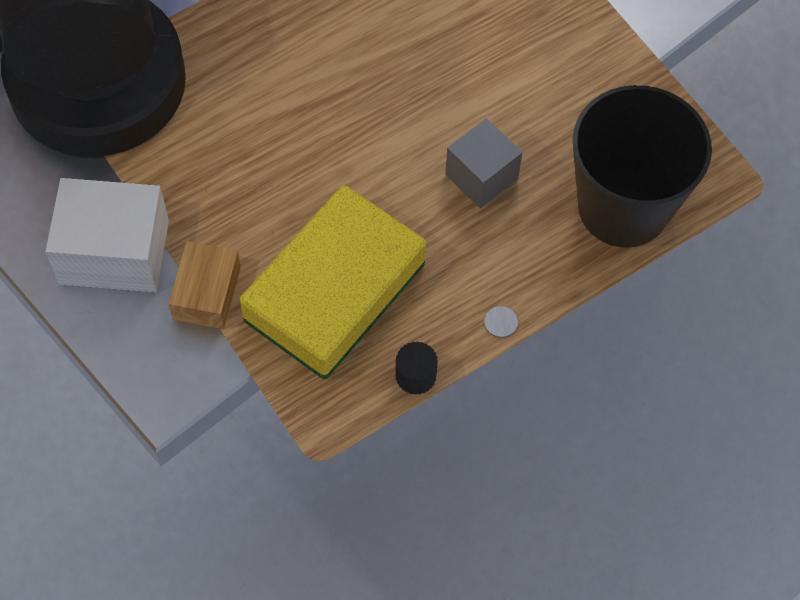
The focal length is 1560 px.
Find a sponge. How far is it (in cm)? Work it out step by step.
Location: (333, 281)
Edges: (277, 345), (388, 215)
Apparent size = sqrt((388 - 277)^2 + (345 - 215)^2) = 171 px
Real size ≈ 11.3 cm
Depth = focal length * real size / apparent size = 1560 * 11.3 / 171 = 103.1 cm
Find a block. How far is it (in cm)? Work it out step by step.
Location: (483, 163)
Edges: (458, 187), (507, 138)
Apparent size = sqrt((507 - 458)^2 + (187 - 138)^2) = 69 px
Real size ≈ 4.8 cm
Depth = focal length * real size / apparent size = 1560 * 4.8 / 69 = 108.5 cm
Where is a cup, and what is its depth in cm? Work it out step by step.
Location: (637, 162)
Edges: (583, 221), (679, 97)
Apparent size = sqrt((679 - 583)^2 + (221 - 97)^2) = 157 px
Real size ≈ 10.4 cm
Depth = focal length * real size / apparent size = 1560 * 10.4 / 157 = 103.3 cm
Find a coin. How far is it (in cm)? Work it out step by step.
Location: (501, 321)
Edges: (484, 322), (517, 322)
Apparent size = 517 - 484 = 33 px
Real size ≈ 2.2 cm
Depth = focal length * real size / apparent size = 1560 * 2.2 / 33 = 104.0 cm
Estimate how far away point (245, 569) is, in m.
1.617
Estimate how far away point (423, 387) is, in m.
1.003
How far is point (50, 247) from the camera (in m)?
1.001
